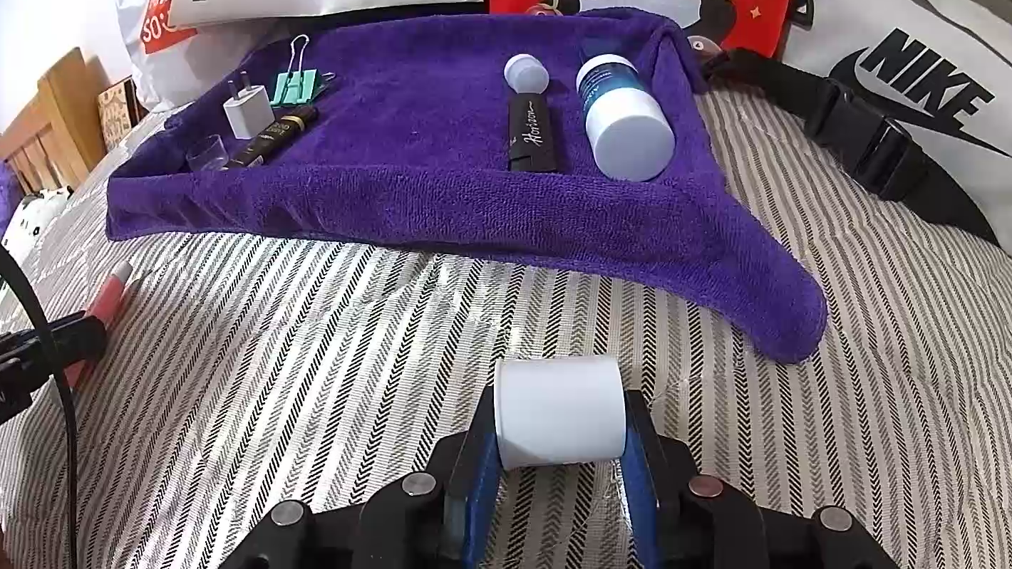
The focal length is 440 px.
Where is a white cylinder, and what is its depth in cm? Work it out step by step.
Position in the image: (559, 411)
Opposite edges: (494, 415), (623, 409)
Size in the image = √((623 − 494)² + (415 − 409)²) = 129 px
True size ≈ 3.1 cm
Depth = focal length × true size ÷ size in the image = 440 × 3.1 ÷ 129 = 10.6 cm
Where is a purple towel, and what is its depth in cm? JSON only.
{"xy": [440, 107], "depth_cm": 23.7}
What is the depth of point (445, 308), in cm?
14.9
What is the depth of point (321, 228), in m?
0.16
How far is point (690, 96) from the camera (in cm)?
18.9
